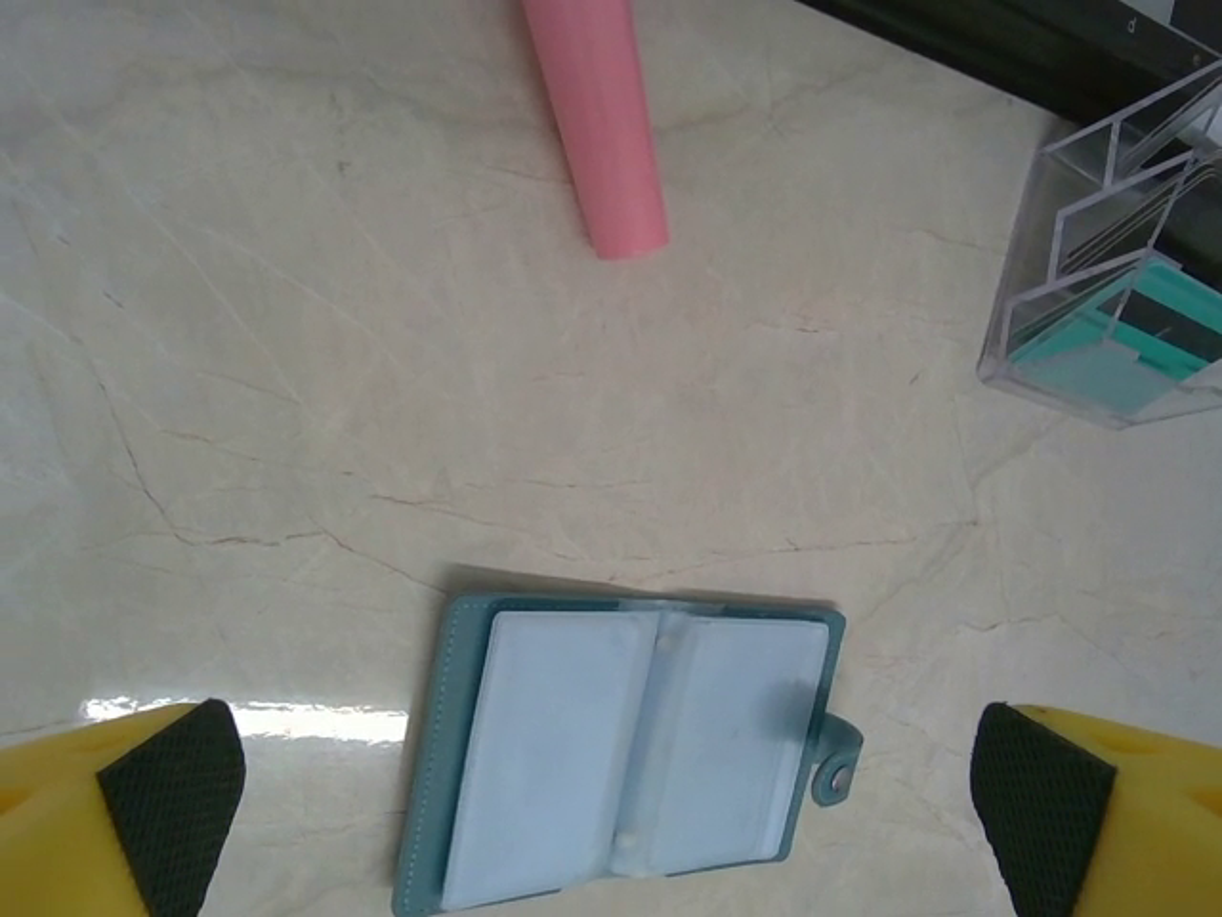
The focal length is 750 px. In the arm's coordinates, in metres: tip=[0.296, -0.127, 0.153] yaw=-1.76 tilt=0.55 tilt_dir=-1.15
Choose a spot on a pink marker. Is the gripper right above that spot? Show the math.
Pink marker: at (583, 37)
Spot straight below the gripper: (386, 522)
Error right in the picture ≈ 0.048 m
Error up in the picture ≈ 0.126 m
Picture right, in the arm's axes = (cos(yaw), sin(yaw)) = (cos(-1.76), sin(-1.76)) = (-0.188, -0.982)
Picture up, in the arm's axes = (-sin(yaw), cos(yaw)) = (0.982, -0.188)
Move = error right × picture right + error up × picture up = 0.048 × (-0.188, -0.982) + 0.126 × (0.982, -0.188) = (0.115, -0.071) m
Target = tip + move = (0.296, -0.127) + (0.115, -0.071) = (0.411, -0.198) m
Distance to move = √(0.115² + (-0.071)²) = 0.135 m
Lined up (within 0.02 m)? 0.135 ≥ 0.02, so no
